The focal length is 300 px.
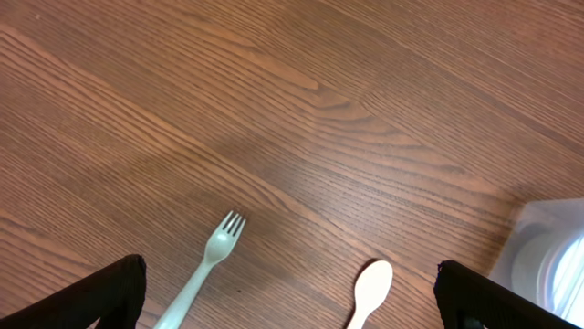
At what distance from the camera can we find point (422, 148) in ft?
1.068

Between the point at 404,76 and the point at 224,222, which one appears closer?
the point at 224,222

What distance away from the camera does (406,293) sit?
1.012ft

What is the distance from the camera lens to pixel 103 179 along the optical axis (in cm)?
30.8

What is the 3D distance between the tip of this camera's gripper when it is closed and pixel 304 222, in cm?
21.8

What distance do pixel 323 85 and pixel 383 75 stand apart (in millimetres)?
70

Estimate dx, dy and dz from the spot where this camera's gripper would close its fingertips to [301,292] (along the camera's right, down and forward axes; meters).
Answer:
(0.010, 0.097, 0.209)

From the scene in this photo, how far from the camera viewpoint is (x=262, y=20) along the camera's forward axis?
0.334 m

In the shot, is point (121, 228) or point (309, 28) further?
point (309, 28)

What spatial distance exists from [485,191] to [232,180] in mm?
277

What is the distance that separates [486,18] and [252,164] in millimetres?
323

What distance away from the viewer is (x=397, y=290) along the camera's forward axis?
1.012ft

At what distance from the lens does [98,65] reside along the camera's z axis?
0.320 meters

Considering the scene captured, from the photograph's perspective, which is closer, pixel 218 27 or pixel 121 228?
pixel 121 228

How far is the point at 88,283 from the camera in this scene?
0.072 meters

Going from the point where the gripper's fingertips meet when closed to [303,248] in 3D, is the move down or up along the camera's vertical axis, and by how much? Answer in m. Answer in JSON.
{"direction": "down", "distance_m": 0.052}

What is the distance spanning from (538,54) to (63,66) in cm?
53.9

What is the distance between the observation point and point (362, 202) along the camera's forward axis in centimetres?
31.6

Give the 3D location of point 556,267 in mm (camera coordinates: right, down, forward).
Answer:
(229, 88, 255)

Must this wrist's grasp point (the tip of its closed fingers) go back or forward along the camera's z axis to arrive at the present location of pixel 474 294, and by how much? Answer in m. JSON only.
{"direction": "back", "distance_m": 0.019}

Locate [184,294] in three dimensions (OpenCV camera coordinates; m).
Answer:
(-0.107, 0.128, 0.293)

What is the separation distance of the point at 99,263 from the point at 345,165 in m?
0.273

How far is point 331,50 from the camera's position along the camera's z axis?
33.3 cm

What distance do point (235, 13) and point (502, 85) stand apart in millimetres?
316

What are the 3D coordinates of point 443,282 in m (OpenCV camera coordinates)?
(0.047, 0.036, 0.091)
